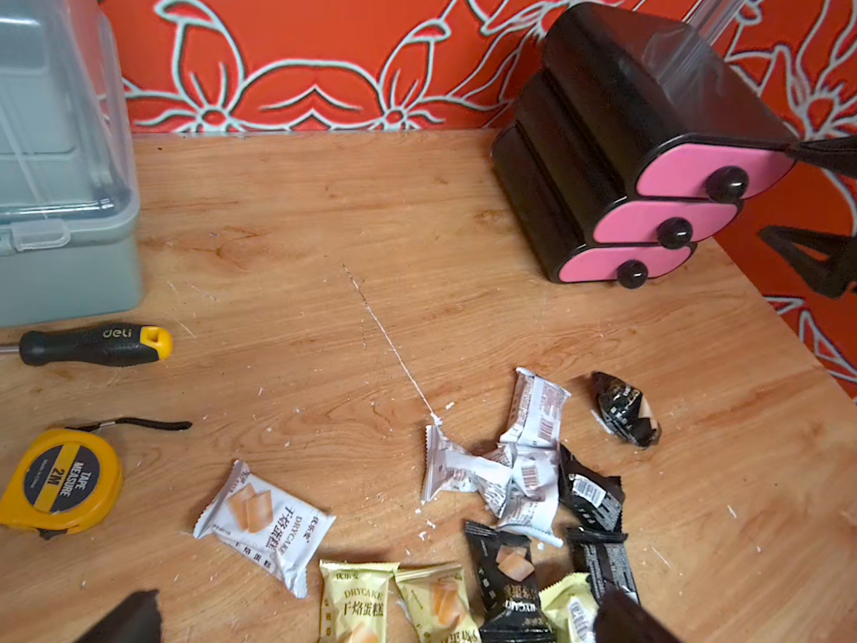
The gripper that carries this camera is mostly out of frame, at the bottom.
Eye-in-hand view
The axial distance from the jaws to the white packet located at 258,519 is 15.6 cm.
Along the gripper's pointing direction, the black packet located at 621,401 lies ahead of the fingertips by 29.6 cm.
The distance between the lens and the screwdriver is 32.3 cm.
